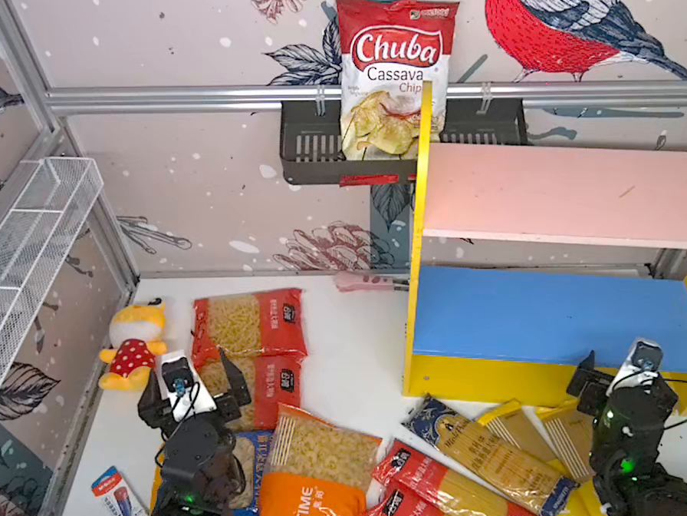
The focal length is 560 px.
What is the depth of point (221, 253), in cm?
124.4
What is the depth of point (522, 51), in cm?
93.0
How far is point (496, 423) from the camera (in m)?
0.96
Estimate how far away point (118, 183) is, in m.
1.08
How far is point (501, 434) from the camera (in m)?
0.95
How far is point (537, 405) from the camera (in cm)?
100.7
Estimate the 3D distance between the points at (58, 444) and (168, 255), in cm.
44.9
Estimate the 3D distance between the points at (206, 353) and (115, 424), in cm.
20.2
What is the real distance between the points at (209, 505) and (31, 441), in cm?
47.4
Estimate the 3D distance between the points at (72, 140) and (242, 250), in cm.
38.2
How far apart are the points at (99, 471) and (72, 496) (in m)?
0.05
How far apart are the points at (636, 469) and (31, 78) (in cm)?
107.3
